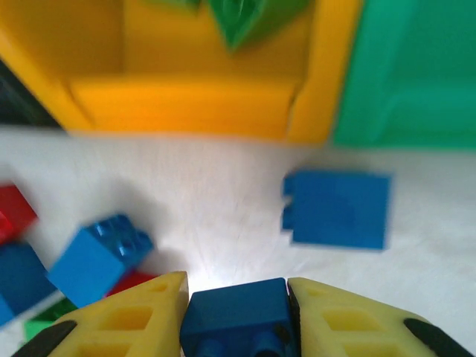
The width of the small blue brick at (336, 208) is 3.9cm.
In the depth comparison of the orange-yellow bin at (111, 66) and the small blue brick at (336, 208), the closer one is the small blue brick.
